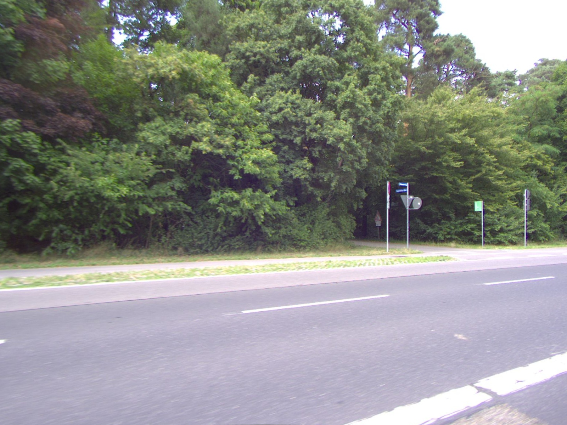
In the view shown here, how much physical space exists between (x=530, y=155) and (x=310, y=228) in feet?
73.0

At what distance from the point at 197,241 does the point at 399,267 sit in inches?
316

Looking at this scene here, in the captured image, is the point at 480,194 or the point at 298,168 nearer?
the point at 298,168

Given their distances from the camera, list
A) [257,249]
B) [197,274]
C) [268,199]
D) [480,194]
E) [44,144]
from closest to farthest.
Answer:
[197,274] → [44,144] → [268,199] → [257,249] → [480,194]

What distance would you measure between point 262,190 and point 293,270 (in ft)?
25.0

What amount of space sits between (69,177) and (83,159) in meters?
0.71

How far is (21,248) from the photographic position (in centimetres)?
1260

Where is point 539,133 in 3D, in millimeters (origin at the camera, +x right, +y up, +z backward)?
(24020, 7129, -34204)

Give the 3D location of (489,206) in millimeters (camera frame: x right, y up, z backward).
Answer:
(14070, 392, -24671)

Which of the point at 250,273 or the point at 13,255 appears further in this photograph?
the point at 13,255

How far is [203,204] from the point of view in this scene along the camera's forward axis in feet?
47.6

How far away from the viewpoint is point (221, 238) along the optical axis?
14.9 meters

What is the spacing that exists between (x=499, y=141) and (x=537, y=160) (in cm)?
455

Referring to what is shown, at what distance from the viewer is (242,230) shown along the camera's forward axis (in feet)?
54.1

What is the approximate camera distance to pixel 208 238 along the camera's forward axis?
14.2 meters

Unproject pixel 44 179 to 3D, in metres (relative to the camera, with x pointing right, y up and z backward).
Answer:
(-7.84, 1.03, -11.03)

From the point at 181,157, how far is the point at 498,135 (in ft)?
81.2

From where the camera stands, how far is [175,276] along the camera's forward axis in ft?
25.4

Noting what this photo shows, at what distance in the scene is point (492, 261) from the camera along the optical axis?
1204 cm

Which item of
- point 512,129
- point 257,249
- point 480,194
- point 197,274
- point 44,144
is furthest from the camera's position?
point 512,129

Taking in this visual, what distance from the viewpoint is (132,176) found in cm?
1280

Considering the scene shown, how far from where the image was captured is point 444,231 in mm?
25444

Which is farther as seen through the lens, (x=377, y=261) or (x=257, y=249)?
(x=257, y=249)
